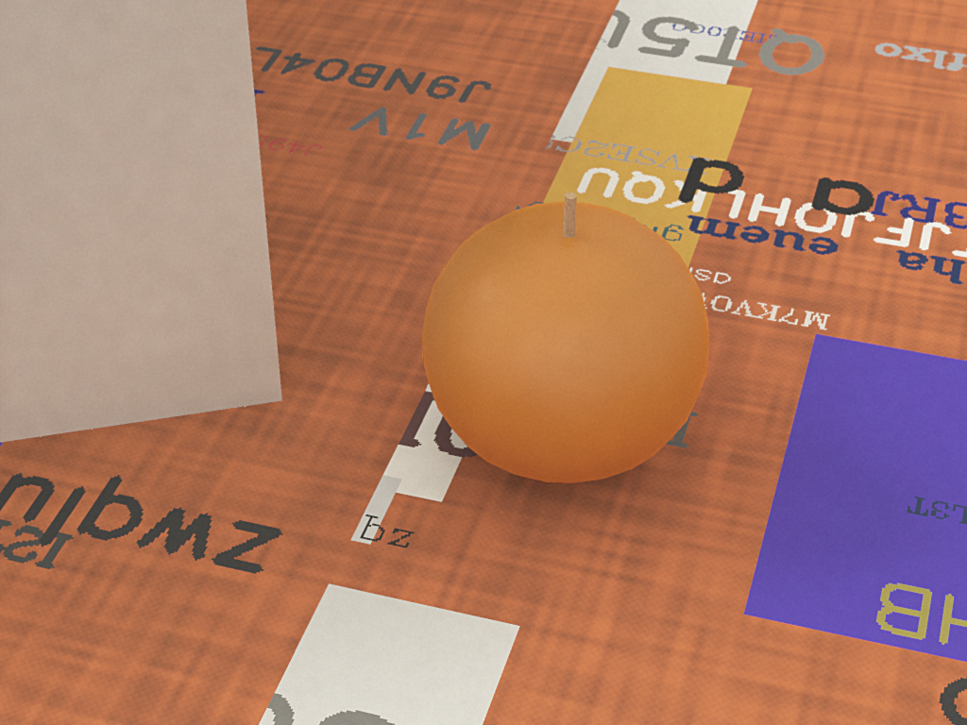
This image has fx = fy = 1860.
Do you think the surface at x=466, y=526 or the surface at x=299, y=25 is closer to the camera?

the surface at x=466, y=526

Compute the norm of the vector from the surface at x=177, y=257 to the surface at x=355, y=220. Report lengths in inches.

about 3.9 inches

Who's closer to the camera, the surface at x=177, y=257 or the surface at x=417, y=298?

the surface at x=177, y=257

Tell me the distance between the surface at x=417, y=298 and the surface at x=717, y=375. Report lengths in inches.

about 3.2 inches

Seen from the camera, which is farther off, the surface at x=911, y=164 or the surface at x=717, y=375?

the surface at x=911, y=164

